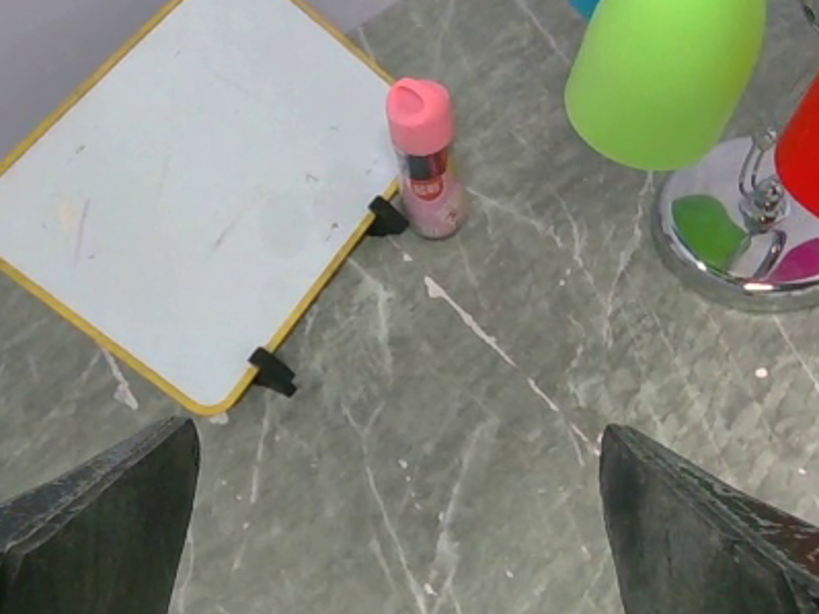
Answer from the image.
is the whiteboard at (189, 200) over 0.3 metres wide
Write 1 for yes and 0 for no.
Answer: 0
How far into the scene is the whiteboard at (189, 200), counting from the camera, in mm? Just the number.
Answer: 554
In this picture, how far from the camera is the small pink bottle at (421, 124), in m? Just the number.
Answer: 0.507
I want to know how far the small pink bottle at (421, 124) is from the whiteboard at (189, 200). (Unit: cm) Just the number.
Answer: 17.1
